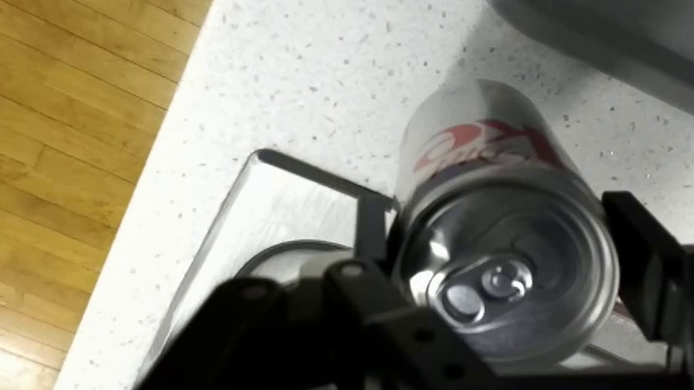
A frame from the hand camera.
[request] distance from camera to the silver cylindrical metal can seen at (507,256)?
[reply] 5.4 inches
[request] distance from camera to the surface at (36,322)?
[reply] 57.2 inches
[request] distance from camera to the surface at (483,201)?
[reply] 5.4 inches
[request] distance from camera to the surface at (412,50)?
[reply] 10.9 inches
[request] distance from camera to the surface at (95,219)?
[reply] 52.4 inches
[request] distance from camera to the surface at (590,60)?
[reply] 10.1 inches
